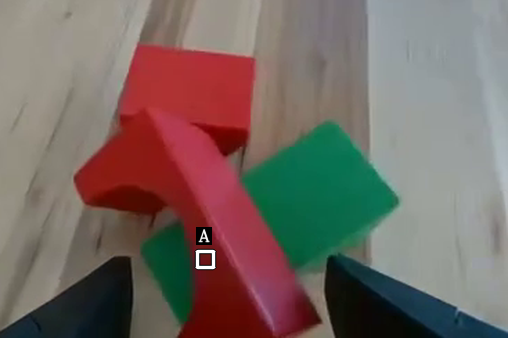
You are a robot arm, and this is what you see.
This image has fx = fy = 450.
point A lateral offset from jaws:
left by 0.8 centimetres
